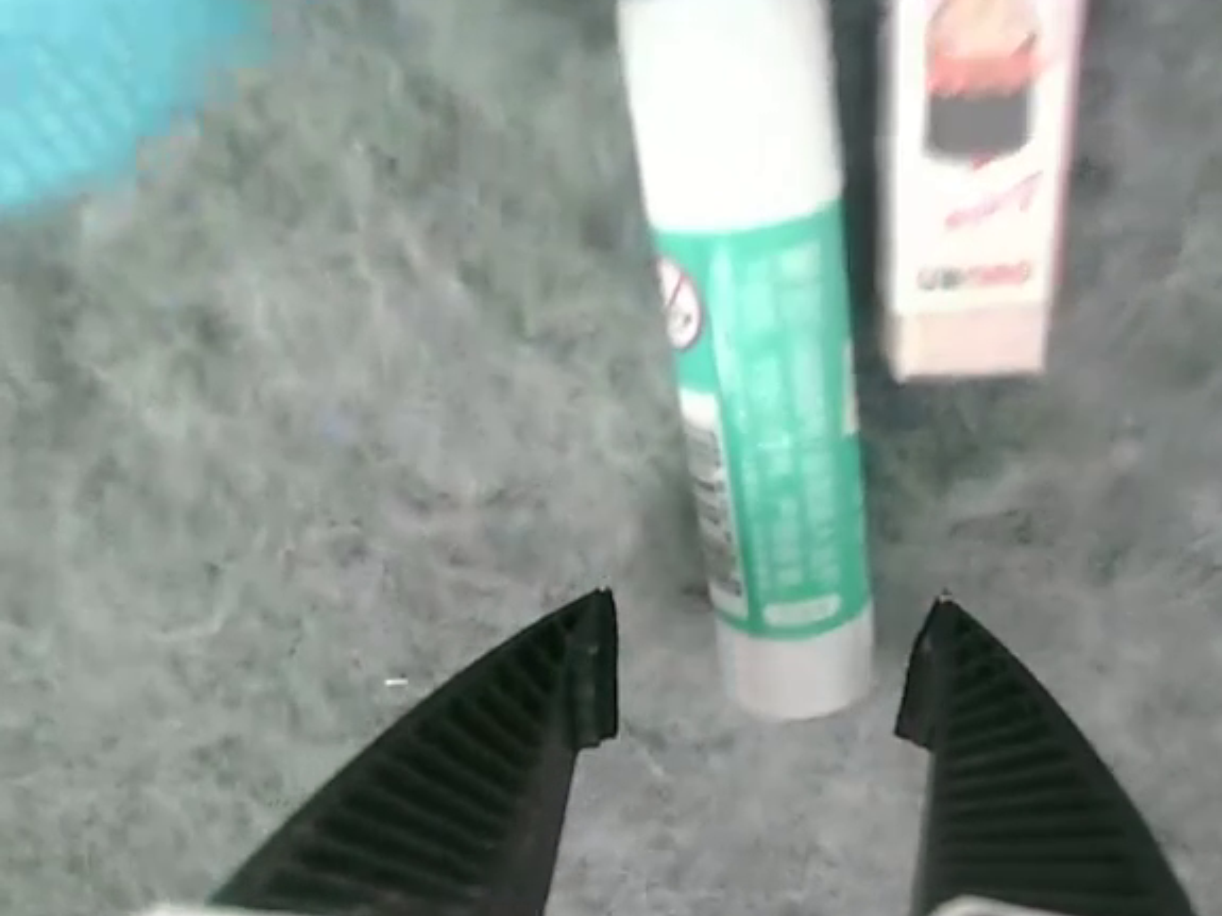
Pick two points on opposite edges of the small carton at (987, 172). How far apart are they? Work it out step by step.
Physical size ≈ 1.8 cm
Endpoints: (891, 171), (1068, 174)
Apparent size = √((1068 − 891)² + (174 − 171)²) = 177 px
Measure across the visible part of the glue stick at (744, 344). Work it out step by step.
Physical size ≈ 2.0 cm
Endpoints: (673, 353), (850, 333)
Apparent size = √((850 − 673)² + (353 − 333)²) = 178 px
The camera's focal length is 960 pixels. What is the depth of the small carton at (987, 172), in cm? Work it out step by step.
Distance from the camera = focal length × physical size / apparent size = 960 × 1.8 / 177 = 9.8 cm
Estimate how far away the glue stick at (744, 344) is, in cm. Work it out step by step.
Distance from the camera = focal length × physical size / apparent size = 960 × 2.0 / 178 = 10.8 cm
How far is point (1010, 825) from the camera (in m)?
0.090
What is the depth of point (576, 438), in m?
0.125
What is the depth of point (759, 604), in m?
0.115
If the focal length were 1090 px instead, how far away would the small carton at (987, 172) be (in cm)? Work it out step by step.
Distance from the camera = focal length × physical size / apparent size = 1090 × 1.8 / 177 = 11.1 cm
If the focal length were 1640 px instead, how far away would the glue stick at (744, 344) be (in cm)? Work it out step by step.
Distance from the camera = focal length × physical size / apparent size = 1640 × 2.0 / 178 = 18.4 cm
